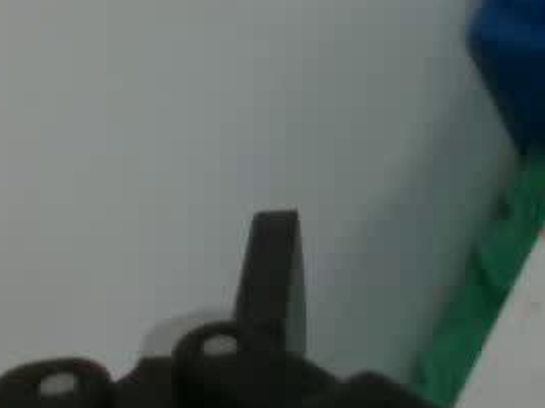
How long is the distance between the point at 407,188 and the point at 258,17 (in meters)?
0.206

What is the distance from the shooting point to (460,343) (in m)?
0.840

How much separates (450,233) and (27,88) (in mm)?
407

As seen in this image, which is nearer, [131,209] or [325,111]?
[131,209]

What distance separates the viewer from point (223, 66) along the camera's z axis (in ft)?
2.012

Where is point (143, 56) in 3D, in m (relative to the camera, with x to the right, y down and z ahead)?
(-0.059, -0.068, 0.566)

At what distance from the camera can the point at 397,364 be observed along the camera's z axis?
0.838 meters

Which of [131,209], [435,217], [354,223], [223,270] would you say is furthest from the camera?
[435,217]

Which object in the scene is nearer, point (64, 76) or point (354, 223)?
point (64, 76)

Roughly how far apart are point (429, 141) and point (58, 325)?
0.317 meters

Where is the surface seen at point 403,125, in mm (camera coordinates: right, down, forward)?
(81, -49, 767)

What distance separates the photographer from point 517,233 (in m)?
0.861

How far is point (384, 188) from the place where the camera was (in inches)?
30.19

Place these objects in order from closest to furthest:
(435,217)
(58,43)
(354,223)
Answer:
(58,43)
(354,223)
(435,217)

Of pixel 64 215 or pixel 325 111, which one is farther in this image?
pixel 325 111

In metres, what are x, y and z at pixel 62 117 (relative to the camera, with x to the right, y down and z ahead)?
(-0.090, -0.038, 0.537)

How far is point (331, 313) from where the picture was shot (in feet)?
2.456

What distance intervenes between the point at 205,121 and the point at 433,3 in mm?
216

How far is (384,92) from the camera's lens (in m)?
0.740

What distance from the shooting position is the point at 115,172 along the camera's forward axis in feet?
1.874

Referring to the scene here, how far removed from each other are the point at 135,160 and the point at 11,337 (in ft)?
0.313

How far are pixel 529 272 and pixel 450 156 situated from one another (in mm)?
172

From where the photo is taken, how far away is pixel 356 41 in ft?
2.300
